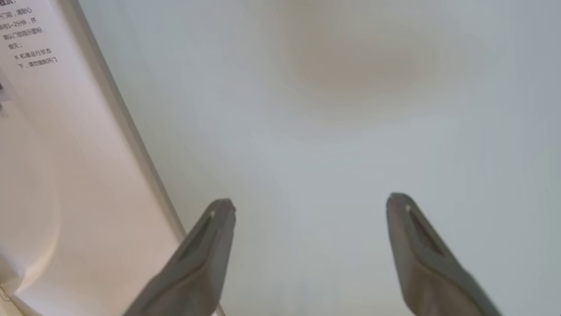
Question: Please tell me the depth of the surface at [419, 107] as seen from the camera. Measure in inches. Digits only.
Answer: 10.8

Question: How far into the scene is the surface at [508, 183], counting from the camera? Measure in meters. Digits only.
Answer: 0.314

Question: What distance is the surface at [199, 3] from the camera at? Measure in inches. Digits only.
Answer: 9.4

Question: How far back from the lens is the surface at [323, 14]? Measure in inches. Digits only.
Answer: 9.4

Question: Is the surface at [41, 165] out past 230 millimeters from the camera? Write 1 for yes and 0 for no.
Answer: 1

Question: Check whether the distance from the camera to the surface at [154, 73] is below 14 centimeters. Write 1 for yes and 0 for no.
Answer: 0

